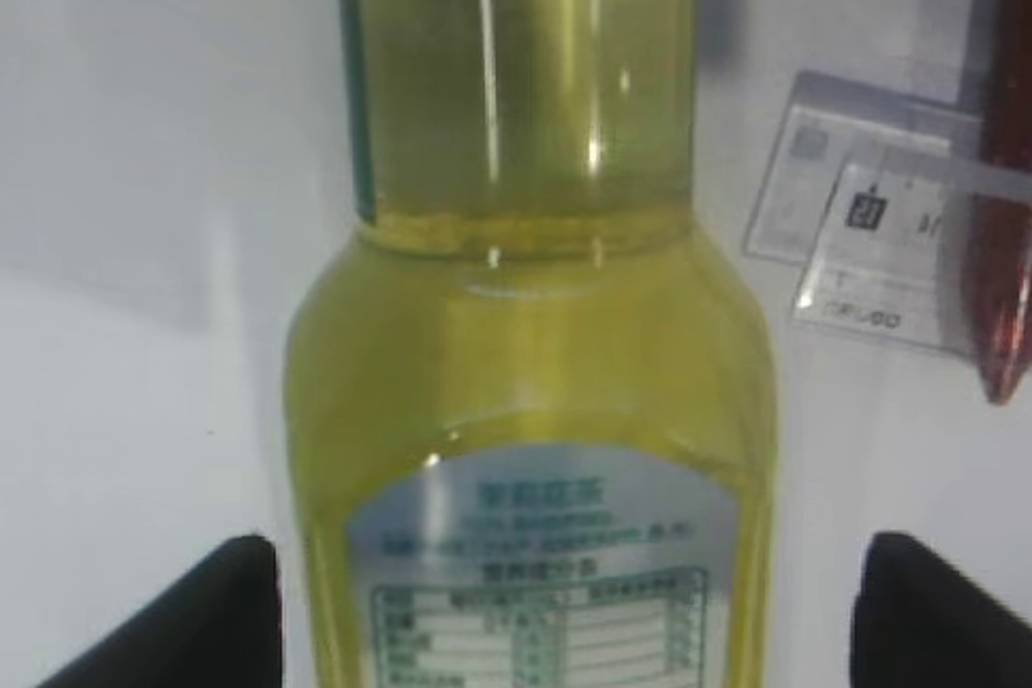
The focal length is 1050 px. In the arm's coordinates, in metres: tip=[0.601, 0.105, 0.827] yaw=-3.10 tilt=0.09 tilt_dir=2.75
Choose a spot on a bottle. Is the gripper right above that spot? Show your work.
Bottle: at (528, 385)
Going straight down, the gripper lands at: (570, 608)
Error right in the image ≈ -0.005 m
Error up in the image ≈ 0.027 m
Image right, in the arm's axes = (cos(yaw), sin(yaw)) = (cos(-3.10), sin(-3.10)) = (-0.999, -0.042)
Image up, in the arm's axes = (-sin(yaw), cos(yaw)) = (0.042, -0.999)
Move = error right · image right + error up · image up = -0.005 · (-0.999, -0.042) + 0.027 · (0.042, -0.999) = (0.006, -0.027) m
Target = tip + move = (0.601, 0.105) + (0.006, -0.027) = (0.607, 0.078) m
Length of the move = √(0.006² + (-0.027)²) = 0.028 m
Lined up (within 0.02 m)? 0.028 ≥ 0.02, so no
